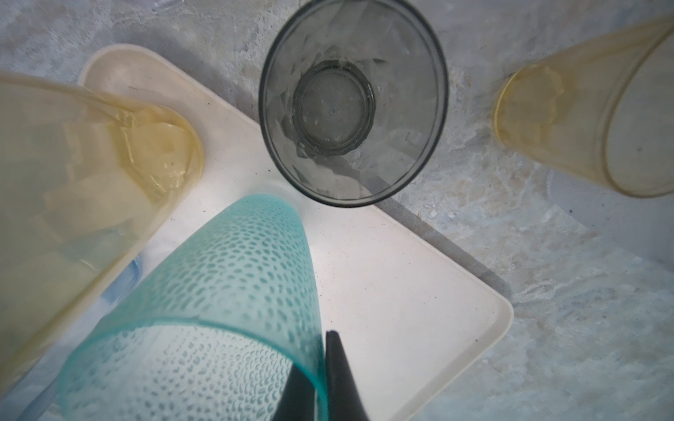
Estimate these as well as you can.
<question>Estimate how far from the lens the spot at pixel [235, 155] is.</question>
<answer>0.172 m</answer>
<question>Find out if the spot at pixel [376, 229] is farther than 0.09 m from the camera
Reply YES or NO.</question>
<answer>YES</answer>
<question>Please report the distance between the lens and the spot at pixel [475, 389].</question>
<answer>0.286 m</answer>
